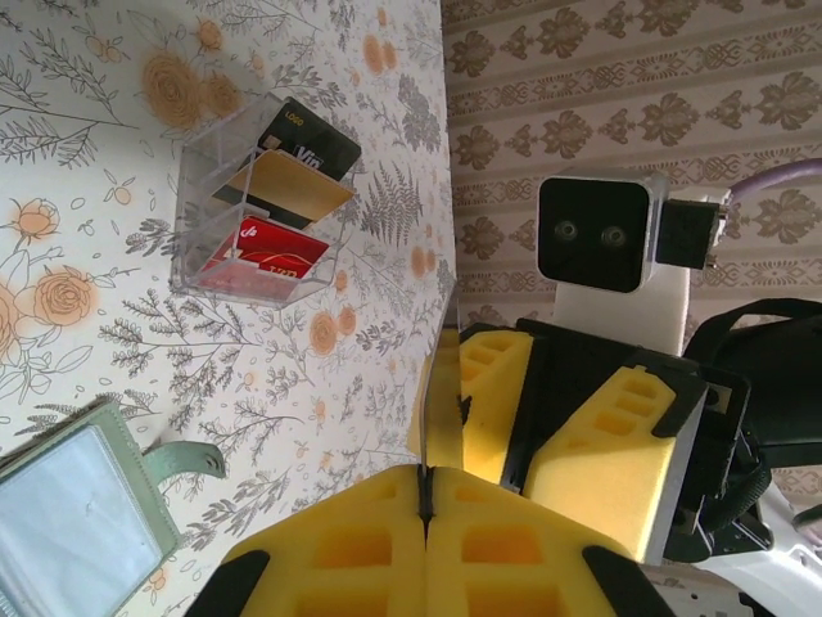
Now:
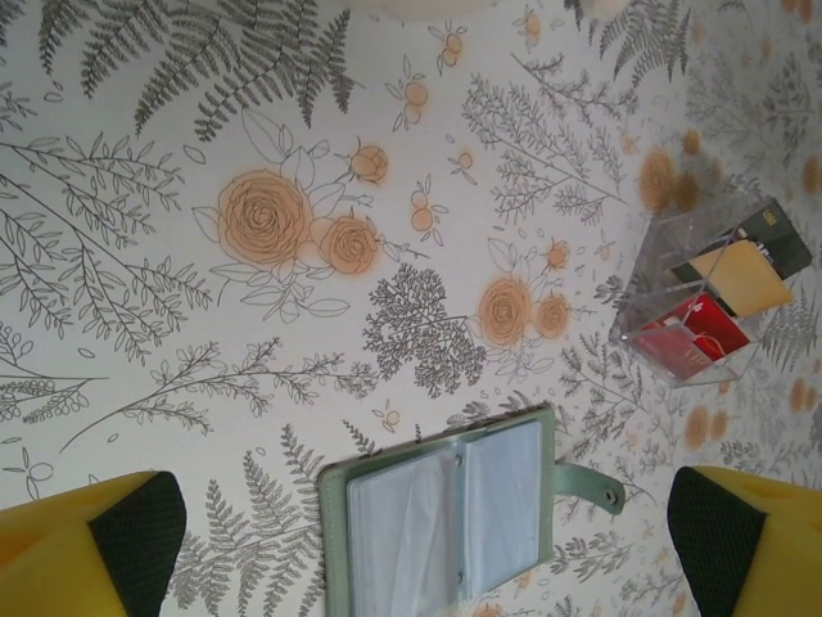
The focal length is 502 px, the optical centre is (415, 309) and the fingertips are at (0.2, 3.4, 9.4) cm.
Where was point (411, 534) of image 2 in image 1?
out of view
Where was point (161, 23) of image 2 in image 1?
out of view
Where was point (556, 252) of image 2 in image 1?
[31, 216]
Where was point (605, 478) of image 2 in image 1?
[203, 446]
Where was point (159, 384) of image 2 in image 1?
out of view
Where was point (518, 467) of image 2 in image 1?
[81, 487]
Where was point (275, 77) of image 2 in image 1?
out of view
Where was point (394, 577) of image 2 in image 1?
out of view
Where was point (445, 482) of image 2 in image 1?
out of view
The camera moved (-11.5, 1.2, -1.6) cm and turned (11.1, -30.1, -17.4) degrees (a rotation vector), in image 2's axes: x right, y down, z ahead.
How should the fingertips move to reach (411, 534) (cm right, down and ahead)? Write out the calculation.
Same point in image 1: out of view, so can't triangulate
Depth by eye ≈ 25.8 cm
Right of the camera = (x − centre x) × depth / focal length = (411 − 415) × 25.8 / 502 = -0.2 cm
Down from the camera = (y − centre y) × depth / focal length = (534 − 309) × 25.8 / 502 = 11.6 cm
From the fingertips = (right, down, depth) − fingertips = (-0.2, 11.6, 25.8) − (0.2, 3.4, 9.4) = (-0.4, 8.2, 16.4) cm
Between the fingers? no
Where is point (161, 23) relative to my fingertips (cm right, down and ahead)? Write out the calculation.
Same point in image 1: out of view, so can't triangulate
Depth by eye ≈ 18.3 cm
Right of the camera ≈ -9.4 cm
Down from the camera ≈ -10.6 cm
From the fingertips = (right, down, depth) − fingertips = (-9.4, -10.6, 18.3) − (0.2, 3.4, 9.4) = (-9.6, -14.0, 8.9) cm
Between the fingers? no
